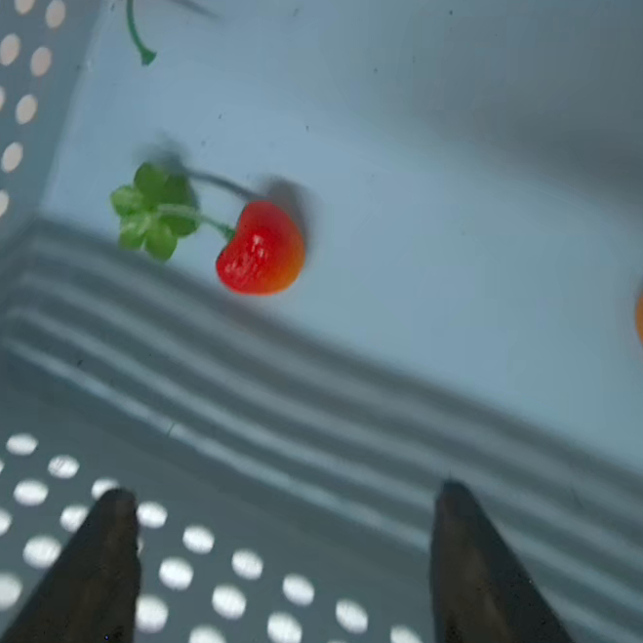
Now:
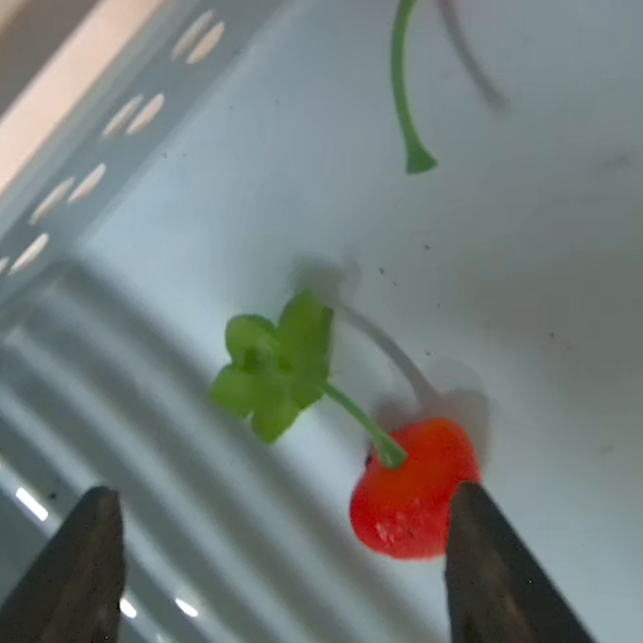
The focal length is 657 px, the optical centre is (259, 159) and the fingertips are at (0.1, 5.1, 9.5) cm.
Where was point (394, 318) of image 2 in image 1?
[220, 165]
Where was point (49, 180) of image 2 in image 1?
out of view
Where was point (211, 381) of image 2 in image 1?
[119, 239]
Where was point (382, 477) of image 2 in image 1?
[232, 245]
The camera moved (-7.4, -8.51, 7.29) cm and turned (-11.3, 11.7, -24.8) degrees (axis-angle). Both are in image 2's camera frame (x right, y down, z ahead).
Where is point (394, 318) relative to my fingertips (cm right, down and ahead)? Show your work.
Same point in image 1: (220, 165)
Lens distortion: small
With the camera's turn undone = (220, 165) rotated by (11.3, -11.7, 24.8) degrees = (113, -12)
Disparity in y = -12 - 318 = -330 px
Pixels from centre = -12 - 159 = -171 px
Depth = (focal length · move down - pixels from centre · move ahead) / disparity = (657 · (-8.51) - (-171) · 7.29) / (-330) = (-5591.07 - (-1246.59)) / (-330) = -4344.48 / (-330) = 13.2 cm
Right of the camera ≈ 2.7 cm
Down from the camera ≈ 3.0 cm
From the fingertips = (right, down, depth) - fingertips = (2.7, 3.0, 13.2) - (0.1, 5.1, 9.5) = (2.6, -2.1, 3.7) cm
Is that point where the fingertips would close? no
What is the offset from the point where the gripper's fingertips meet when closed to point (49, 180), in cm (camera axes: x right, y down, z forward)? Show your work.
Same point in image 1: out of view, so can't triangulate
Depth ≈ 9.1 cm
Right of the camera = (x - centre x) · depth / focal length = (49 - 259) · 9.1 / 657 = -2.9 cm
Down from the camera = (y - centre y) · depth / focal length = (180 - 159) · 9.1 / 657 = 0.3 cm
From the fingertips = (right, down, depth) - fingertips = (-2.9, 0.3, 9.1) - (0.1, 5.1, 9.5) = (-3.0, -4.8, -0.4) cm
Is that point where the fingertips would close? no
